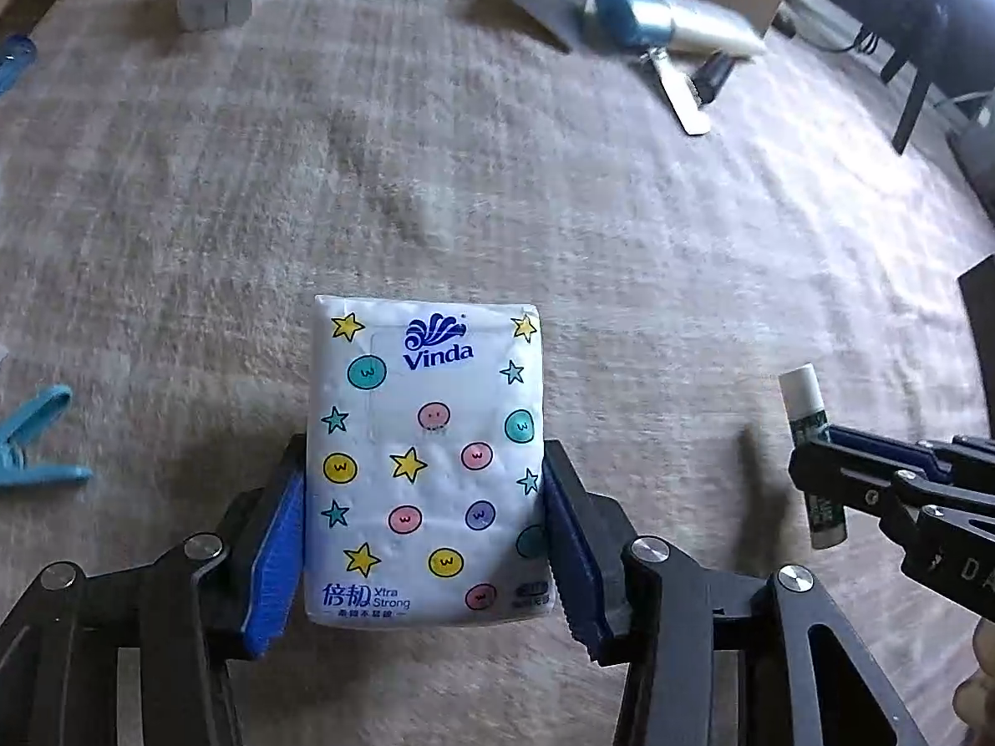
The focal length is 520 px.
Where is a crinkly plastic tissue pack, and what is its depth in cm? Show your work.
Position in the image: (428, 462)
Edge pixels: (307, 461), (544, 461)
Size in the image = 544 - 307 = 237 px
Actual size ≈ 5.0 cm
Depth = focal length · actual size / size in the image = 520 · 5.0 / 237 = 11.0 cm
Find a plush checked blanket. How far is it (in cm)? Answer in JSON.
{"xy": [423, 144], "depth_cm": 19.1}
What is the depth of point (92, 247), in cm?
15.2
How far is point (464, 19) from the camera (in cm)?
23.1
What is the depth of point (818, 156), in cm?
24.7
